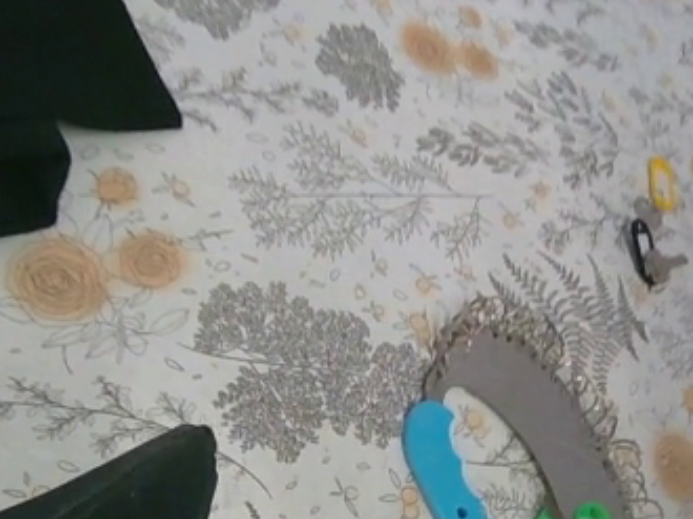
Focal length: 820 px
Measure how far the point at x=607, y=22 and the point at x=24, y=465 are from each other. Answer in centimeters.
About 54.3 centimeters apart.
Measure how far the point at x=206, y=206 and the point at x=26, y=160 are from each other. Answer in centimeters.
About 8.4 centimeters apart.
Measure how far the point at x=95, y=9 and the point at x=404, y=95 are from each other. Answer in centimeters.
About 17.7 centimeters apart.
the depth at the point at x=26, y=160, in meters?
Looks like 0.361 meters.
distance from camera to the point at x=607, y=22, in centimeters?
65.8 centimeters.
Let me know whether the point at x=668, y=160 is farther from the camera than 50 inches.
no
